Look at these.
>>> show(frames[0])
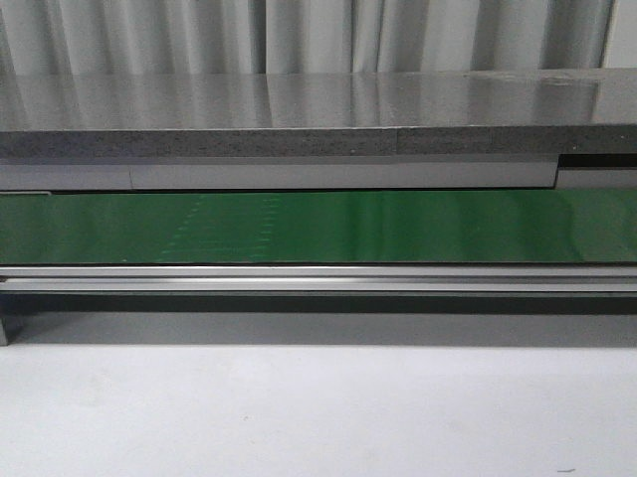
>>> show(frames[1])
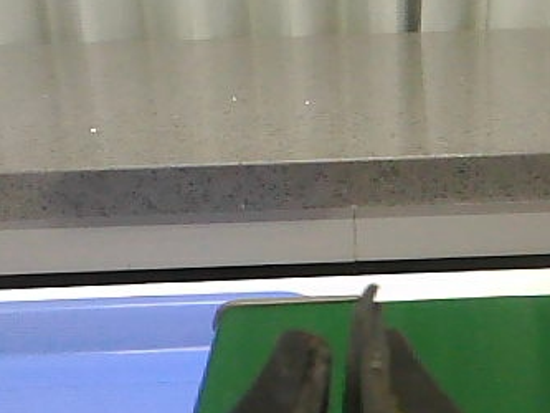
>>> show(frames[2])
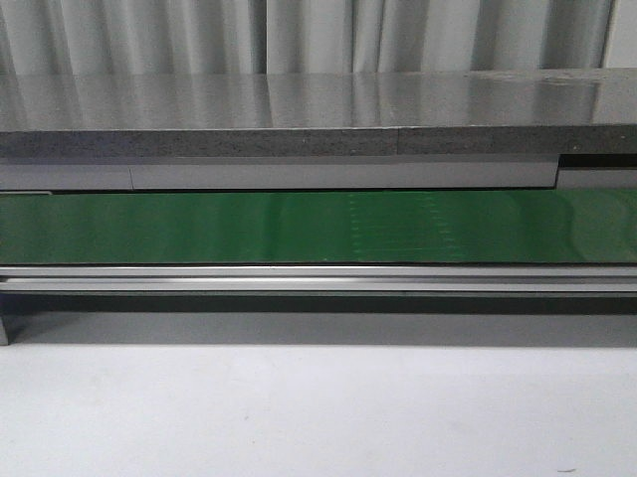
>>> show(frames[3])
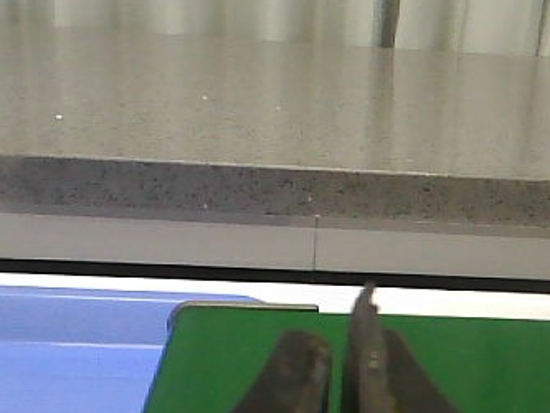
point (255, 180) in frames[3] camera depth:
61 centimetres
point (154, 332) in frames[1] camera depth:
54 centimetres
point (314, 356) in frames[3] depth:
11 centimetres
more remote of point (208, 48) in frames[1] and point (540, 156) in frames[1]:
point (208, 48) in frames[1]
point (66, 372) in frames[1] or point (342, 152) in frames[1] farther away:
point (342, 152) in frames[1]
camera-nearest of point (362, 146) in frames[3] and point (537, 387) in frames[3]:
point (537, 387) in frames[3]
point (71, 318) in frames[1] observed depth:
55 centimetres
